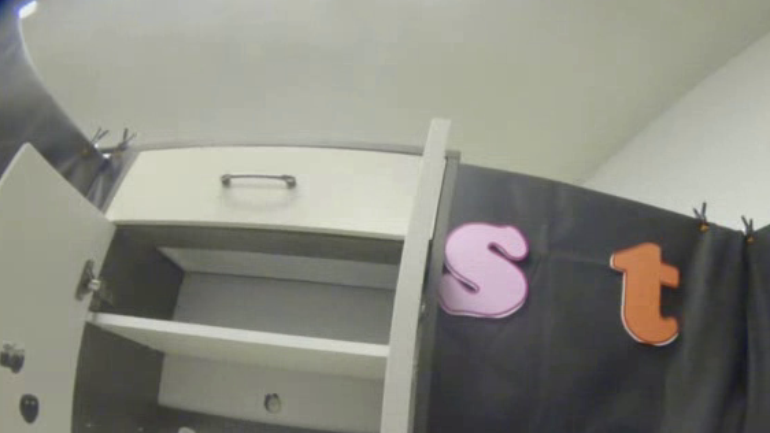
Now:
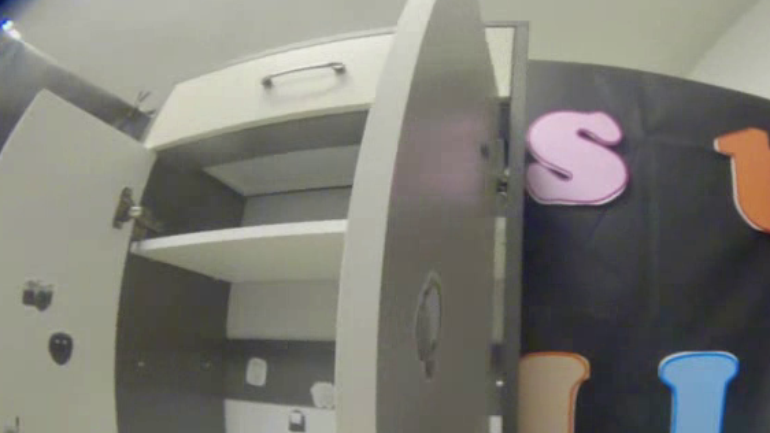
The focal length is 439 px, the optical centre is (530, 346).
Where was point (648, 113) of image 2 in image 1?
[554, 228]
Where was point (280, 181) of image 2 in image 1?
[219, 264]
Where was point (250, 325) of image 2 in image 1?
[179, 396]
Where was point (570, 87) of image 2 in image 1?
[489, 198]
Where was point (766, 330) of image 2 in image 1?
[641, 429]
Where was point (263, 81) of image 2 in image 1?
[222, 179]
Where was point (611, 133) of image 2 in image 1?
[518, 248]
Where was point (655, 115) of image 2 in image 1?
[560, 231]
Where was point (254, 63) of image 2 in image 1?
[215, 151]
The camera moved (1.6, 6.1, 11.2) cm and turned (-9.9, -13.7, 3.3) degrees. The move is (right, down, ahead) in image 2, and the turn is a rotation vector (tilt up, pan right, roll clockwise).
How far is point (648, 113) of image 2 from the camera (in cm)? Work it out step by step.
Match in image 1: (554, 228)
Lens distortion: too large to triangulate
Estimated depth: about 75.2 cm
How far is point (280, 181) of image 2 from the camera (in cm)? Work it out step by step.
Match in image 1: (219, 264)
Lens distortion: too large to triangulate
Estimated depth: about 60.2 cm
